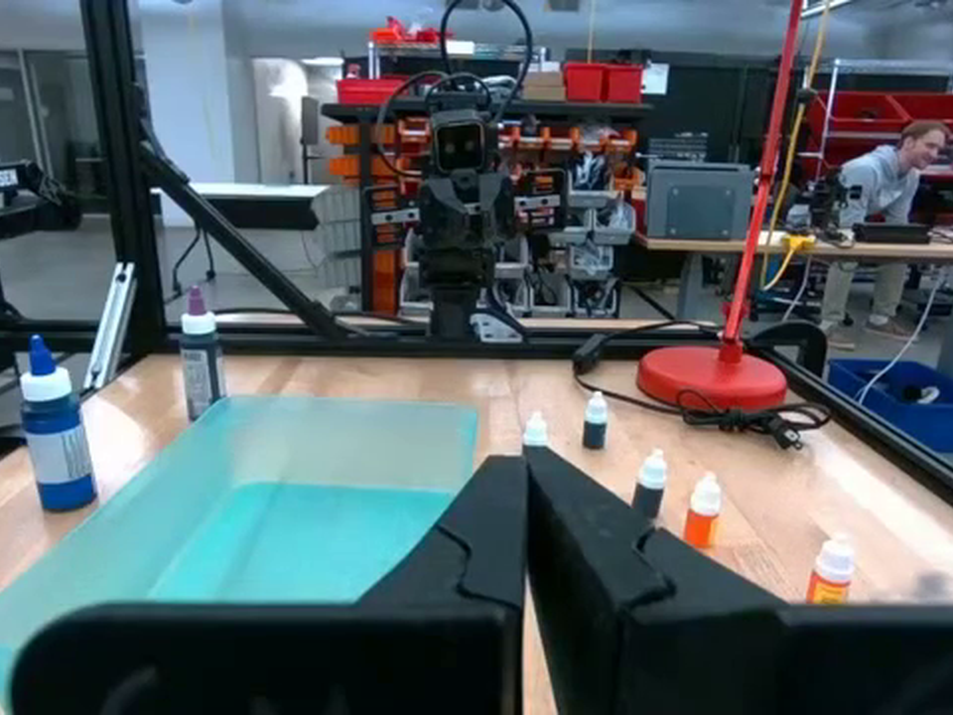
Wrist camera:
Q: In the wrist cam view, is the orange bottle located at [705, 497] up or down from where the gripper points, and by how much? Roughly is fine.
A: Should be 17 cm down.
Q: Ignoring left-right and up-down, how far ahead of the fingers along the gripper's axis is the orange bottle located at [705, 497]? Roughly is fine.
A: Roughly 25 cm.
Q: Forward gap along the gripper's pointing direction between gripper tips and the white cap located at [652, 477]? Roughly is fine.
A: 28 cm forward.
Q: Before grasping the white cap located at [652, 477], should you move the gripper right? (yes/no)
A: yes
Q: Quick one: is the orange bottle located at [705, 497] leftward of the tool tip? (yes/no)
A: no
